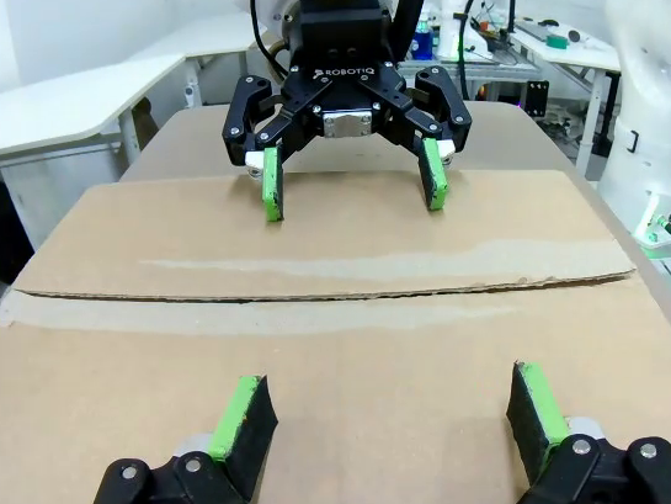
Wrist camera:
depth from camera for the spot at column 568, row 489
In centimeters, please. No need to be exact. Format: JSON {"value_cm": 8}
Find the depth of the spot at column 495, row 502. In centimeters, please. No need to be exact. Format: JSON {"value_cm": 12}
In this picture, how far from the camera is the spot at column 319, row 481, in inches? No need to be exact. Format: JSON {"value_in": 5}
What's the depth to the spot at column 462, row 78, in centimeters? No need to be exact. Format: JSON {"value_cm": 139}
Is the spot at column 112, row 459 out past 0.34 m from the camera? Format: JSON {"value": false}
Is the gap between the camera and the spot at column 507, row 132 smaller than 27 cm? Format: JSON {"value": false}
